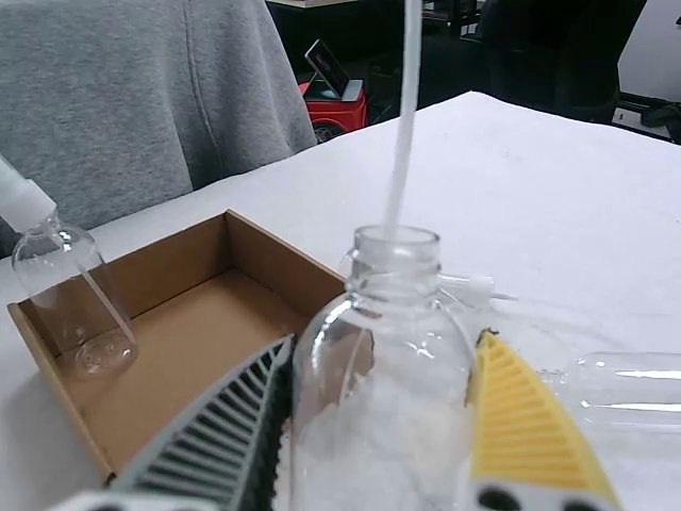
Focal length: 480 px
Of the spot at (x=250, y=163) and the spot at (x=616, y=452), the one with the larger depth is the spot at (x=250, y=163).
